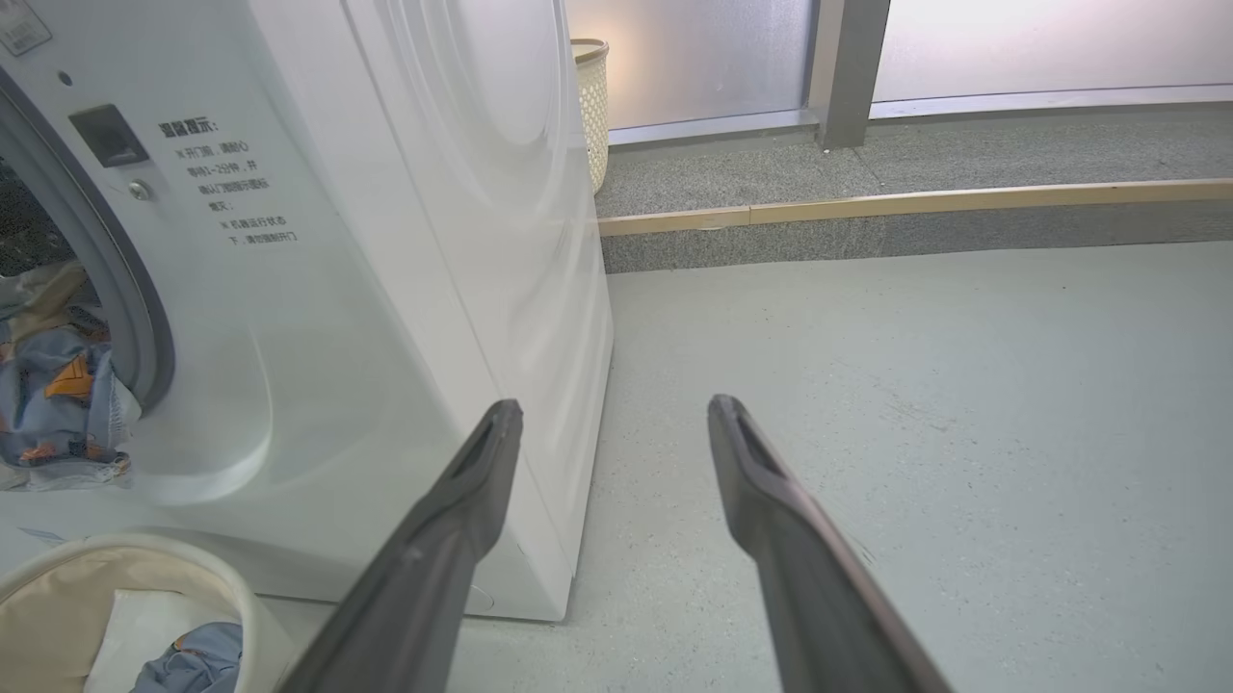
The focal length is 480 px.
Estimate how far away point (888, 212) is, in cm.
82.3
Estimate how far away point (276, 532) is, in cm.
35.9
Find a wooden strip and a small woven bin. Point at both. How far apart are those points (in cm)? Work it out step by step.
Wooden strip: pixel (721, 218), depth ≈ 85.6 cm
Small woven bin: pixel (589, 46), depth ≈ 76.1 cm
Offset in the image plane ≈ 34.5 cm
Depth offset = 85.6 - 76.1 = 9.5 cm
Distance = √(offset in the image plane² + depth offset²) = √(34.5² + 9.5²) = 35.8 cm
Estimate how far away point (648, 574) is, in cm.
49.9
